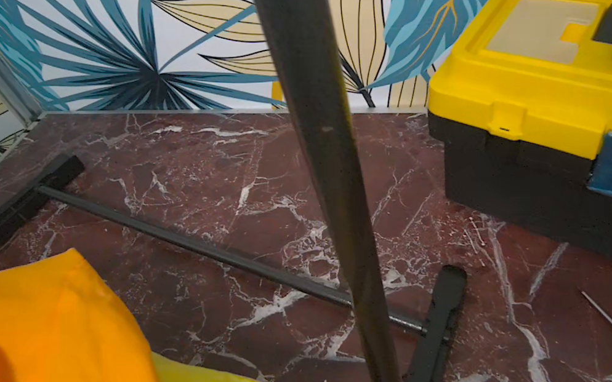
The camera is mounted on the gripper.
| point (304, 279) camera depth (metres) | 0.433 |
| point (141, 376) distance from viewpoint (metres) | 0.262 |
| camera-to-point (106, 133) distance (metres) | 0.722 |
